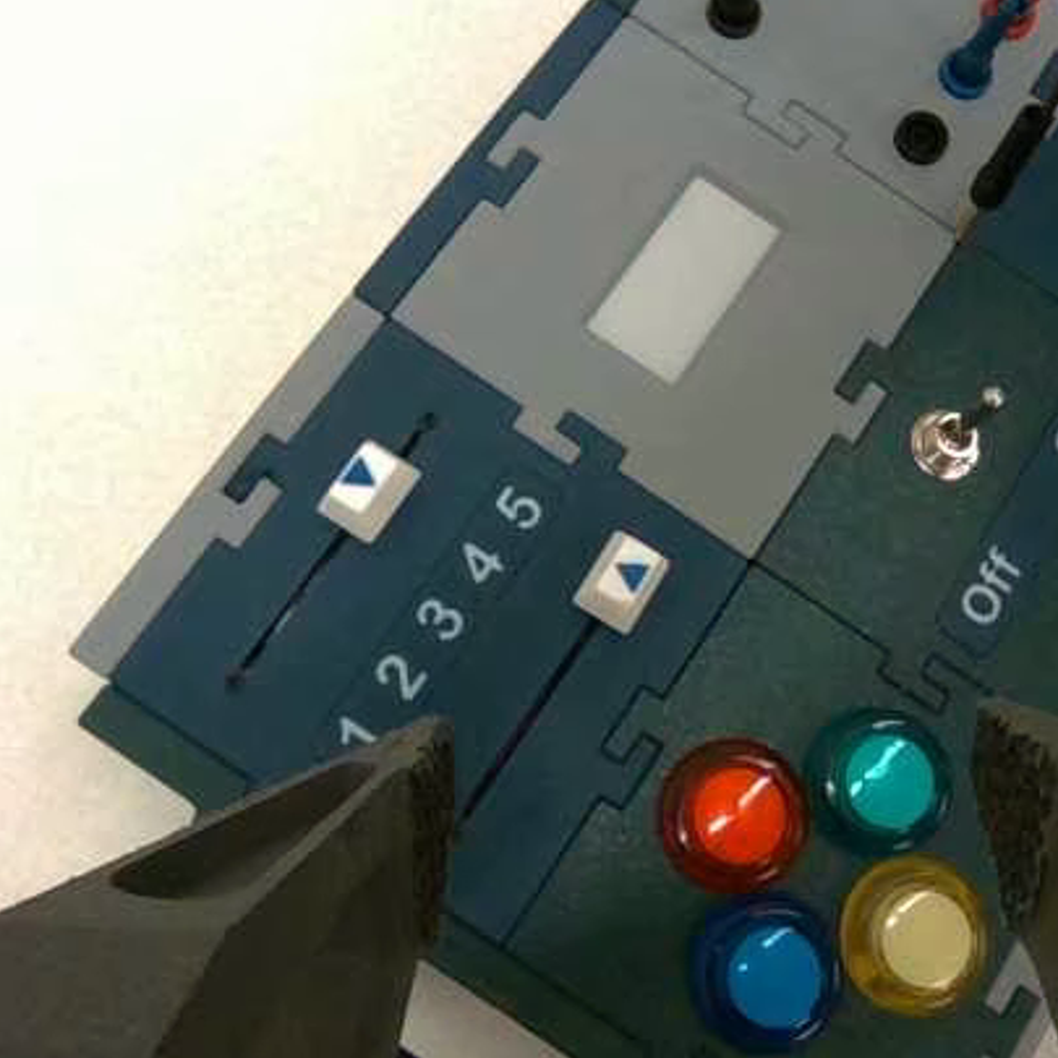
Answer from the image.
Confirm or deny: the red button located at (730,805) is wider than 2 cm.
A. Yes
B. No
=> A. Yes
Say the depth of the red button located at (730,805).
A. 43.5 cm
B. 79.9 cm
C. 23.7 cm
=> C. 23.7 cm
